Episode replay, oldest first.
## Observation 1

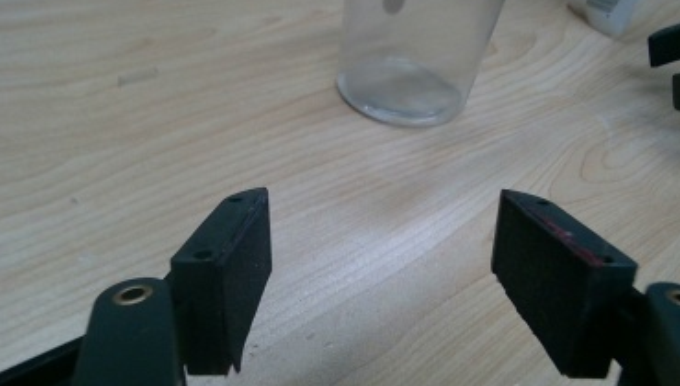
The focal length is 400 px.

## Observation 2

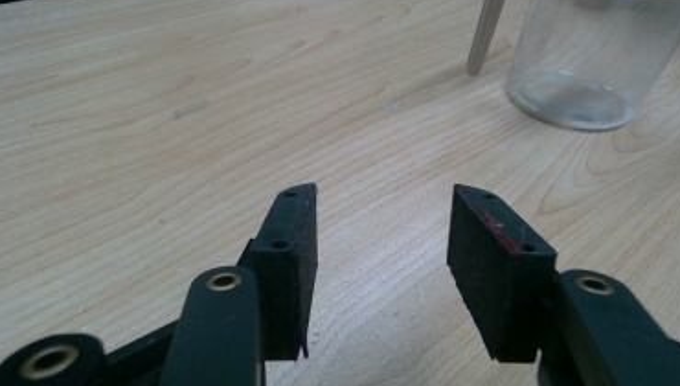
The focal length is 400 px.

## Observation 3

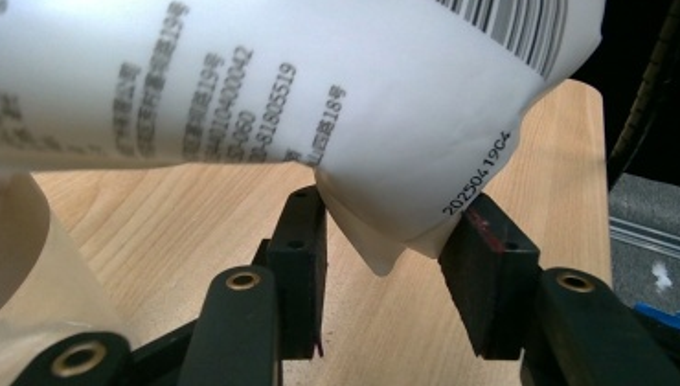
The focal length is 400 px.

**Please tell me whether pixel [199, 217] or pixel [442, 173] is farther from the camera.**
Pixel [199, 217]

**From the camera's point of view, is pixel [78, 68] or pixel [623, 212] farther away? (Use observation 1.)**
Pixel [78, 68]

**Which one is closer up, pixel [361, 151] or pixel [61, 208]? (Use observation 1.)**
Pixel [61, 208]

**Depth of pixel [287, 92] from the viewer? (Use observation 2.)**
Approximately 260 millimeters

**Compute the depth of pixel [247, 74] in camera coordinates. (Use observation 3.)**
Approximately 63 millimeters

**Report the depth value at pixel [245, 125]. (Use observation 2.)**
Approximately 233 millimeters

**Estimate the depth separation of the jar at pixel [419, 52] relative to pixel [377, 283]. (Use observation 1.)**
Approximately 44 millimeters

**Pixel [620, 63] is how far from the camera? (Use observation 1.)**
Approximately 307 millimeters

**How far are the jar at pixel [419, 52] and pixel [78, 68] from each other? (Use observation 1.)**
Approximately 188 millimeters

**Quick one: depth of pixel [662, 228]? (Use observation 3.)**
Approximately 1063 millimeters

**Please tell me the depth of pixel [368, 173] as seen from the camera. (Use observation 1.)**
Approximately 191 millimeters

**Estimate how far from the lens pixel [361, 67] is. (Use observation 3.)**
Approximately 55 millimeters

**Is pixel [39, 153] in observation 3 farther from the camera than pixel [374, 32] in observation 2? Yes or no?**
No

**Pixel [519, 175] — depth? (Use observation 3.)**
Approximately 240 millimeters

